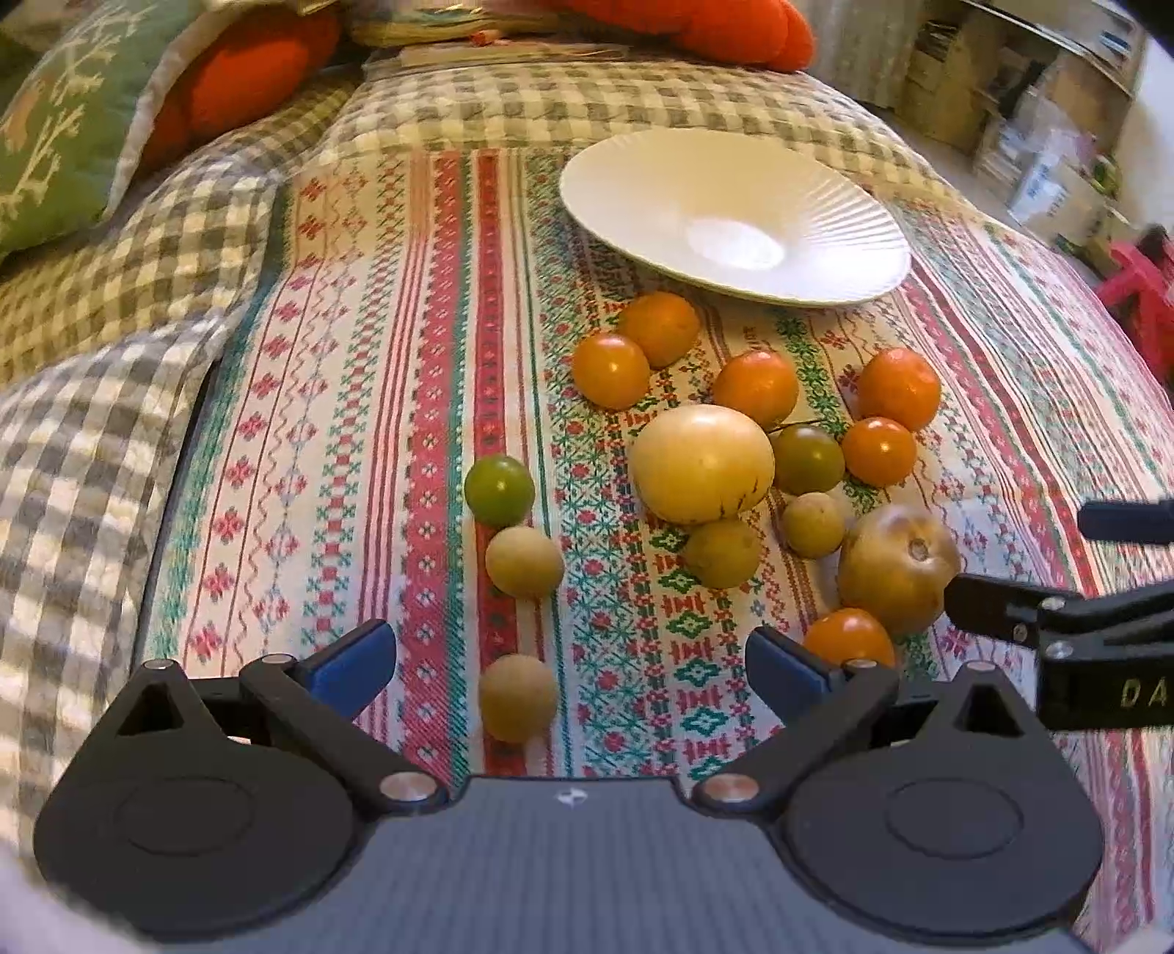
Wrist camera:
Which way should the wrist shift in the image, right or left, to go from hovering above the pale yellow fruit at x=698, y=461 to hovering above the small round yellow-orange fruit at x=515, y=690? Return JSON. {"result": "left"}
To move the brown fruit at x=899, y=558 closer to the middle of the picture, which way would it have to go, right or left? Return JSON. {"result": "left"}
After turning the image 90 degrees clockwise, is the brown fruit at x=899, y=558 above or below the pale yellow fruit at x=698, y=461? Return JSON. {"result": "below"}
